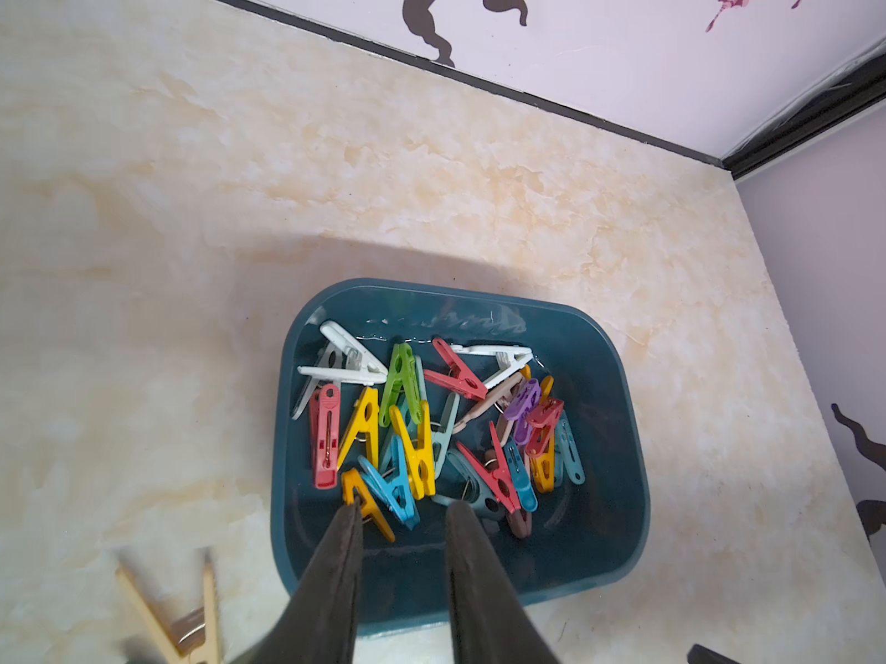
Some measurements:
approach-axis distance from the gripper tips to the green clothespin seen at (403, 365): 15.7 cm
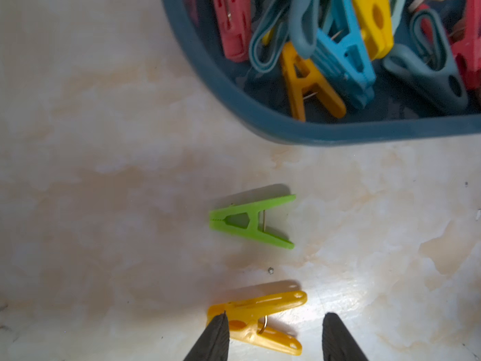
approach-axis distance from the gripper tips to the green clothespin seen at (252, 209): 4.6 cm
